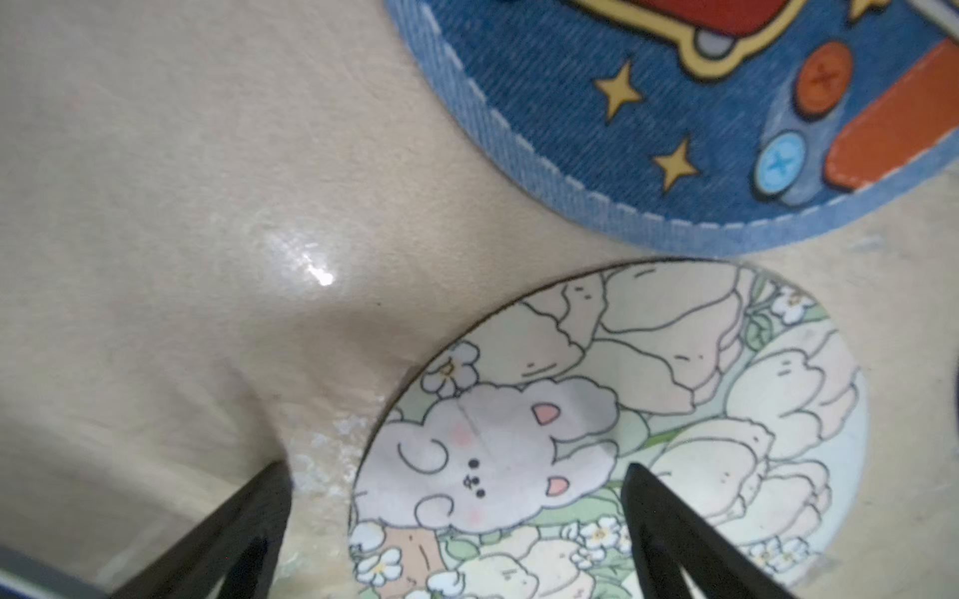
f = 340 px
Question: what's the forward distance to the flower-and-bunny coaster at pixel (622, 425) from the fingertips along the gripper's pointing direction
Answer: approximately 6 mm

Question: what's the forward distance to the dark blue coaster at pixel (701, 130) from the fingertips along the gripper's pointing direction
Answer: approximately 12 mm

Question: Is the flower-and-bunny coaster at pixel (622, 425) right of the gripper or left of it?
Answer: right

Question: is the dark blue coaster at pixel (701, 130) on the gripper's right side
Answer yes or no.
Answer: yes

